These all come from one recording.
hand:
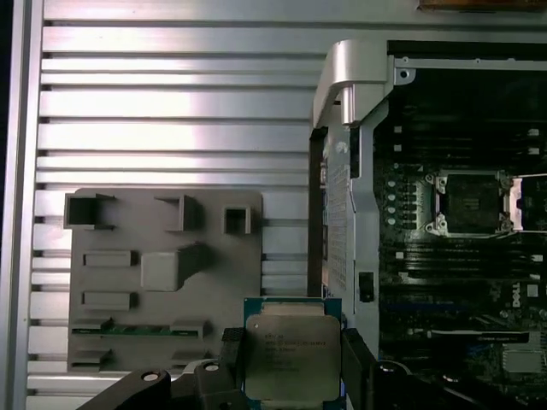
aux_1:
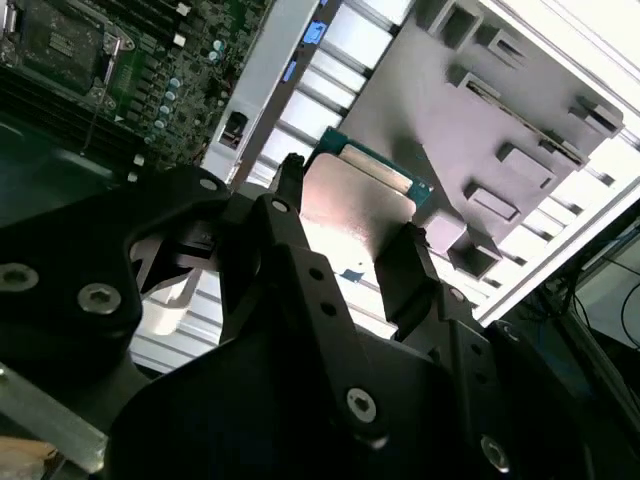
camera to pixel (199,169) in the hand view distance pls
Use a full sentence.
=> Pixel (199,169) in the hand view lies at roughly 400 mm from the camera.
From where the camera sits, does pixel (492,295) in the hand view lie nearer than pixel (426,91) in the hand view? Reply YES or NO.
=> NO
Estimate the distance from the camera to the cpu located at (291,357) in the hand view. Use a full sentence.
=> Along the camera's viewing axis, the cpu located at (291,357) in the hand view is 150 mm out.
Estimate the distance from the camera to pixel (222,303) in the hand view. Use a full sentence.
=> Pixel (222,303) in the hand view lies at roughly 385 mm from the camera.
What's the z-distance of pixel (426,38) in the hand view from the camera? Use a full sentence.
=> Judging by eye, pixel (426,38) in the hand view is 405 mm from the camera.
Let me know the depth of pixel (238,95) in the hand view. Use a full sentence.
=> The estimated depth of pixel (238,95) in the hand view from the camera is 403 mm.
